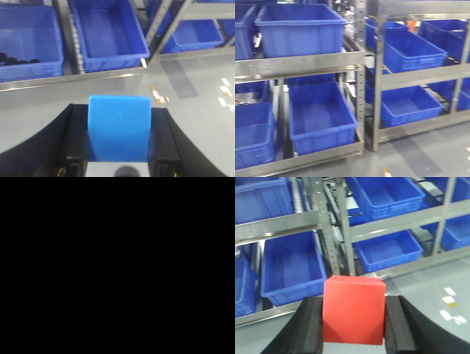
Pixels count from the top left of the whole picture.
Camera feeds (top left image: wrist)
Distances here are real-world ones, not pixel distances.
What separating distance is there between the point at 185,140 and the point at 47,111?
114.7cm

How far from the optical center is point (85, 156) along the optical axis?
83 mm

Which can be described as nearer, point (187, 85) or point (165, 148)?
point (165, 148)

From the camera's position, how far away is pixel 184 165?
6.7 centimetres

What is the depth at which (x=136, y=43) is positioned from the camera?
1028 millimetres

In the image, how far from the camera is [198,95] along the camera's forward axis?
1.325 metres

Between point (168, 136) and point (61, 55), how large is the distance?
840mm

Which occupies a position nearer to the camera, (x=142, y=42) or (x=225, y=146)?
(x=142, y=42)

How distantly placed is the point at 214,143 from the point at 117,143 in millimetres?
1221

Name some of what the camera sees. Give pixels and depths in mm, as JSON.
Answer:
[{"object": "blue block", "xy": [119, 129], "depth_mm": 101}]

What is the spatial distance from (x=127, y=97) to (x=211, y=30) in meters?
1.474

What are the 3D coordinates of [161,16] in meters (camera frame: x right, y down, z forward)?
(0.238, -0.311, 0.895)

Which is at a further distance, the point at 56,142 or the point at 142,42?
the point at 142,42

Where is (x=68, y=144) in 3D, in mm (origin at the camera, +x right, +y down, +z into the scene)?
(-20, 29, 82)

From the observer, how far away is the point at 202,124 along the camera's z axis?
46.44 inches

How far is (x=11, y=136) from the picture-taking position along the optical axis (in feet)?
3.105

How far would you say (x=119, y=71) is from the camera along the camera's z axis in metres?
1.122

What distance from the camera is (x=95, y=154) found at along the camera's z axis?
105 mm
